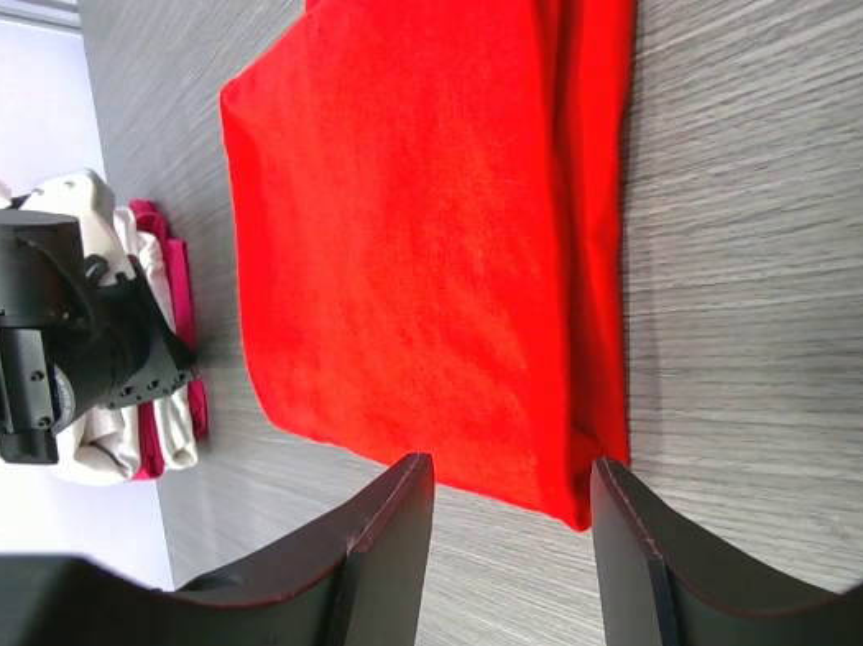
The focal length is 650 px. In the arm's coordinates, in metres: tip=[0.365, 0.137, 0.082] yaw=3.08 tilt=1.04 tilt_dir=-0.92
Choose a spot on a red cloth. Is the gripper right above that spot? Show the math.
Red cloth: pixel (424, 148)
Going straight down, the gripper lands at: (679, 430)
Gap right in the image ≈ -0.081 m
Gap up in the image ≈ 0.088 m
Image right, in the arm's axes = (cos(yaw), sin(yaw)) = (cos(3.08), sin(3.08)) = (-0.998, 0.062)
Image up, in the arm's axes = (-sin(yaw), cos(yaw)) = (-0.062, -0.998)
Move = gap right × image right + gap up × image up = -0.081 × (-0.998, 0.062) + 0.088 × (-0.062, -0.998) = (0.075, -0.093) m
Target = tip + move = (0.365, 0.137) + (0.075, -0.093) = (0.440, 0.044) m
Distance to move = √(0.075² + (-0.093)²) = 0.119 m
Lined up (within 0.02 m)? 0.119 ≥ 0.02, so no
